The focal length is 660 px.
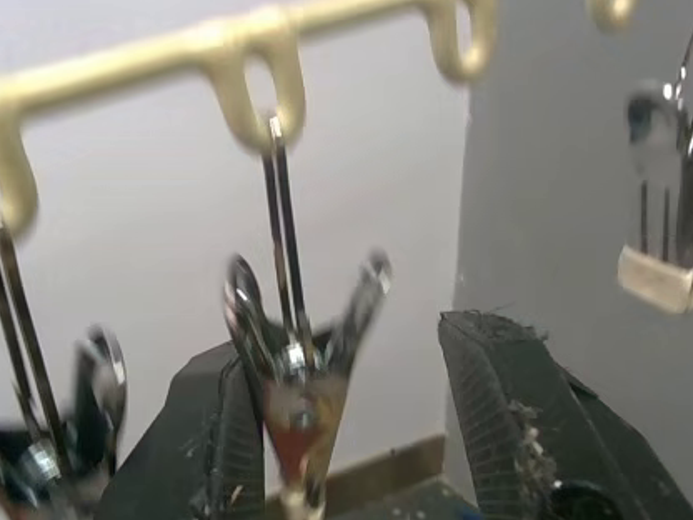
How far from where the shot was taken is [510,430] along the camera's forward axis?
72mm

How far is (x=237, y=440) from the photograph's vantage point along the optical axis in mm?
78

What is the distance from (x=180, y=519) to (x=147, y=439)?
0.61 inches

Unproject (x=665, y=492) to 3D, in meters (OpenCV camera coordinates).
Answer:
(0.032, 0.024, 0.067)

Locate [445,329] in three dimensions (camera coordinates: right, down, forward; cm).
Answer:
(1.6, 1.1, 10.5)

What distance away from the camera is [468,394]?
9.1 centimetres

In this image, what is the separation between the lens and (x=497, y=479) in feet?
0.249

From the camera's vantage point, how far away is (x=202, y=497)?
0.066 meters

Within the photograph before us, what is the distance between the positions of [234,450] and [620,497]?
4.2 cm

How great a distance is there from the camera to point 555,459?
0.067 meters

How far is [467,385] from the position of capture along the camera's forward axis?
0.298 feet

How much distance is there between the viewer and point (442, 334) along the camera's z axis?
0.107 meters

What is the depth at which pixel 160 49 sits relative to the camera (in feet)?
0.362

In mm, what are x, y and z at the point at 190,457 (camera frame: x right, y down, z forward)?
(-17, 22, 71)
